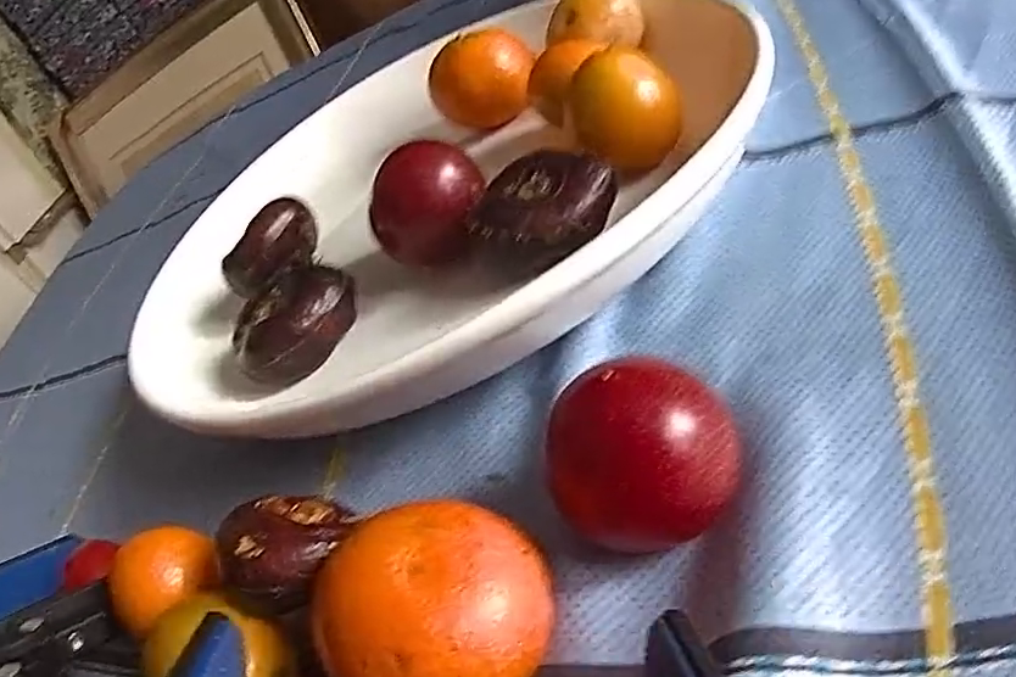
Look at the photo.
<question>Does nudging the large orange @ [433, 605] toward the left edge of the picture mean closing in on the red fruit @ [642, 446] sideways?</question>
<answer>No</answer>
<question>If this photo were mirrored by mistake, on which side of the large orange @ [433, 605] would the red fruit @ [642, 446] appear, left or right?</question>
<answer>Left</answer>
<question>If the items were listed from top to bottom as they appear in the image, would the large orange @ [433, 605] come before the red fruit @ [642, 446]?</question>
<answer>No</answer>
